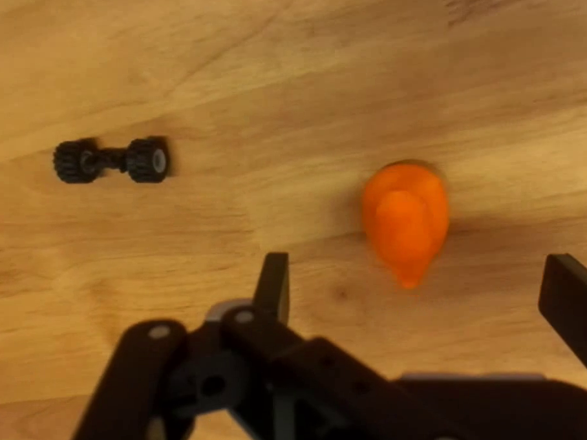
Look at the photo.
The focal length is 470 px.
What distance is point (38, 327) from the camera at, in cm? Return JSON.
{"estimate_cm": 30.8}

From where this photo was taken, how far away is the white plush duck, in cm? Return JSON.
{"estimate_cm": null}

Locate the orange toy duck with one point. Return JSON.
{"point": [405, 218]}

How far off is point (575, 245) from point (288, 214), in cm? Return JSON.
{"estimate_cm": 13.3}

